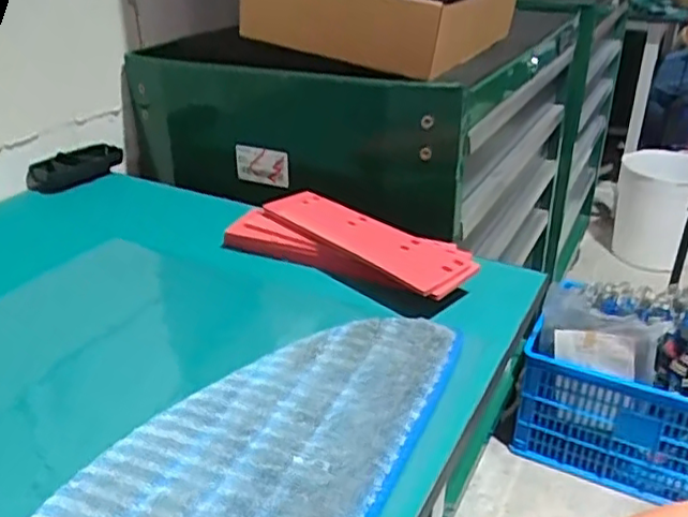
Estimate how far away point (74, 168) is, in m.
0.838
